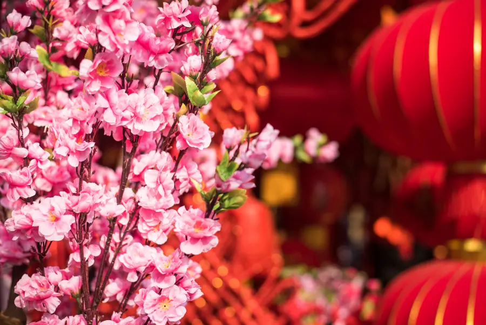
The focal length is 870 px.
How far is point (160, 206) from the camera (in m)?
0.670
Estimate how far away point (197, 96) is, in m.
0.667
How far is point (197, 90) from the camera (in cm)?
66.7
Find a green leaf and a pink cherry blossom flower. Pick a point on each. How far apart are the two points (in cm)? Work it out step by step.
Green leaf: at (194, 93), depth ≈ 66.7 cm
Pink cherry blossom flower: at (196, 231), depth ≈ 67.6 cm
Offset across the image ≈ 10.7 cm
Depth offset = 67.6 - 66.7 = 0.9 cm
Distance = √(offset across the image² + depth offset²) = √(10.7² + 0.9²) = 10.7 cm
